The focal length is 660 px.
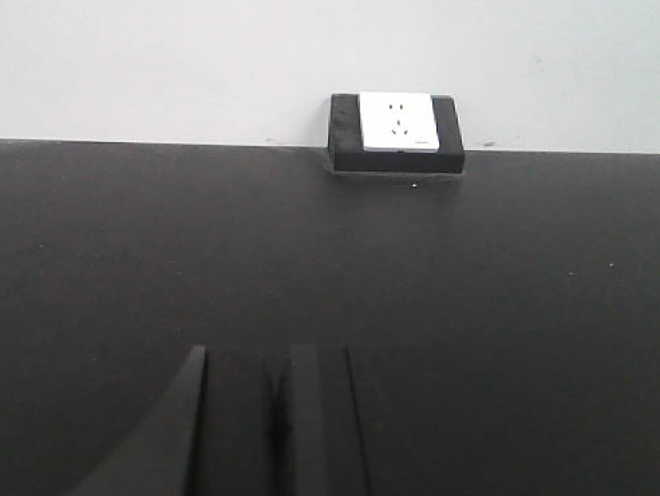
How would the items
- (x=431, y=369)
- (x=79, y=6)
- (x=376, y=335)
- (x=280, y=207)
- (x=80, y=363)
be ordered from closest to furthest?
1. (x=80, y=363)
2. (x=431, y=369)
3. (x=376, y=335)
4. (x=280, y=207)
5. (x=79, y=6)

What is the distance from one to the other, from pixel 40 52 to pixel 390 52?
0.408 m

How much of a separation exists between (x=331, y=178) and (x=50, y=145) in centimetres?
34.2

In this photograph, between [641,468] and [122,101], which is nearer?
[641,468]

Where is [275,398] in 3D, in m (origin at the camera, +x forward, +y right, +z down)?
(0.103, -0.009, 0.023)

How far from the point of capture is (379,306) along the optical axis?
489 mm

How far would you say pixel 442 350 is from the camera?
1.457ft

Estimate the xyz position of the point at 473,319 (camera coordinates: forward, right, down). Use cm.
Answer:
(48.1, 10.1, 5.1)

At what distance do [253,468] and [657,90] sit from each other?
878 mm

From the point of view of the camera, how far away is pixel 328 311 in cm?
47.6

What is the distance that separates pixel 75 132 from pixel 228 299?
42.5 cm

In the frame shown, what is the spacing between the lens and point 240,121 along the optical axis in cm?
79.8

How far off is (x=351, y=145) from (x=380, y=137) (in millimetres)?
35

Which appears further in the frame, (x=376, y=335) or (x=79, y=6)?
(x=79, y=6)

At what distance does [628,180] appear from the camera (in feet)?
2.538

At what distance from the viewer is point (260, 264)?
0.533 meters

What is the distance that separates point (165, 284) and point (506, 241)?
305mm

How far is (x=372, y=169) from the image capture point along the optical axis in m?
0.744

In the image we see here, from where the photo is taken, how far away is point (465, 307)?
0.496 metres

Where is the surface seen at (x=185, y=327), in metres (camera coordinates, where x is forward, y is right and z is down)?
(0.443, -0.098, 0.054)

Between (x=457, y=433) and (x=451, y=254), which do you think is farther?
(x=451, y=254)

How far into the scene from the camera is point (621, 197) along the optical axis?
0.723 metres

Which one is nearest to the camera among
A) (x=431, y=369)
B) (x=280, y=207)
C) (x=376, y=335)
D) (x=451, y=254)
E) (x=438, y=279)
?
(x=431, y=369)
